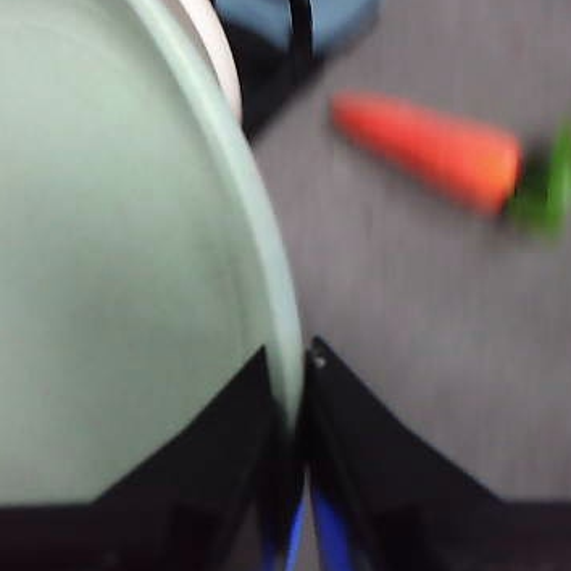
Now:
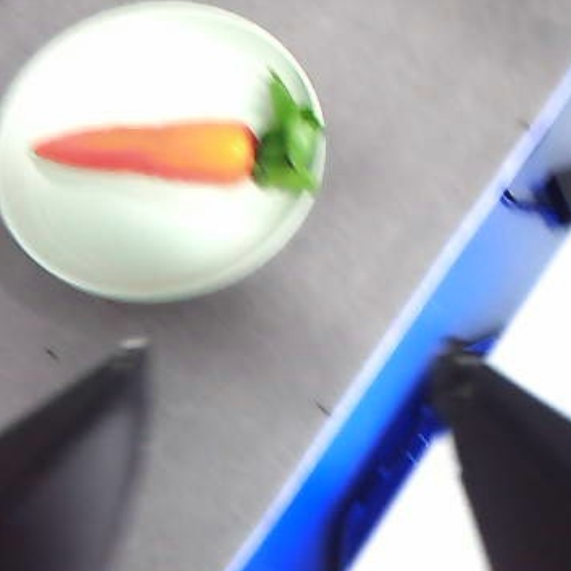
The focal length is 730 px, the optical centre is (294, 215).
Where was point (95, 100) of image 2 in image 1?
hidden
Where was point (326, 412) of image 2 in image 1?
out of view
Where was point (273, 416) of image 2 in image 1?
out of view
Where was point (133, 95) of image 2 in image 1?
hidden
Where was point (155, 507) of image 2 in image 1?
out of view
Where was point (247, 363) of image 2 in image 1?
out of view
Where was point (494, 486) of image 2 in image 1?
on the gripper
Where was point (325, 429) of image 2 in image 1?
out of view
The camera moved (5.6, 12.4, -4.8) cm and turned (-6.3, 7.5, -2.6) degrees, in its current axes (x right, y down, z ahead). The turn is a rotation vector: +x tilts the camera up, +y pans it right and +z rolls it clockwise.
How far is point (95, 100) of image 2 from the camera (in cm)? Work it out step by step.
In image 1: hidden, so can't triangulate
Estimated depth ≈ 48.1 cm
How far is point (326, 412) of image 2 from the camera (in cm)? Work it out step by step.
In image 1: out of view, so can't triangulate
Estimated depth ≈ 40.6 cm
